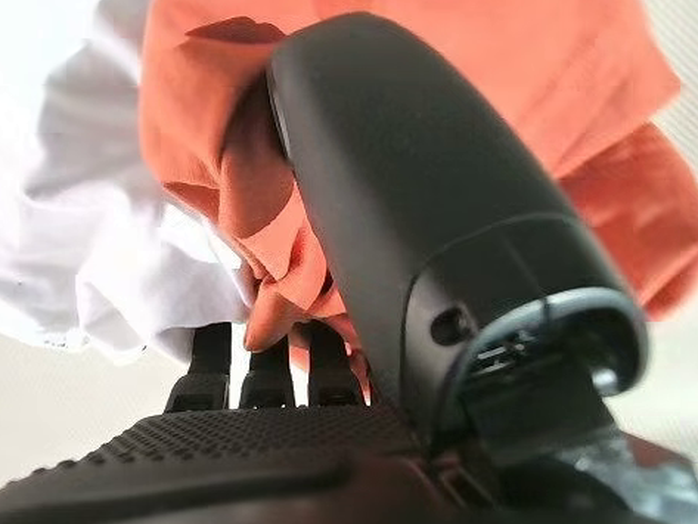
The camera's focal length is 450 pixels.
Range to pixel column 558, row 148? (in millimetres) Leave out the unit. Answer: 160
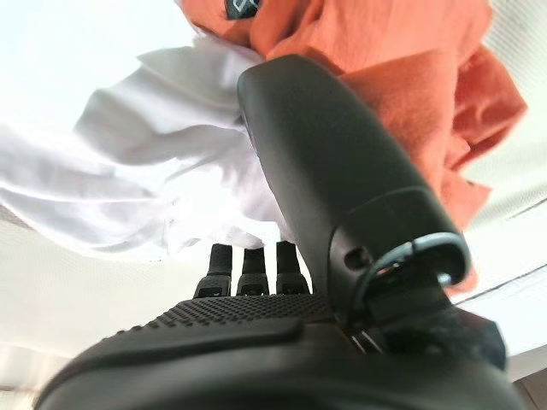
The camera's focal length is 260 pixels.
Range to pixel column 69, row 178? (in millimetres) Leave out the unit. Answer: 149
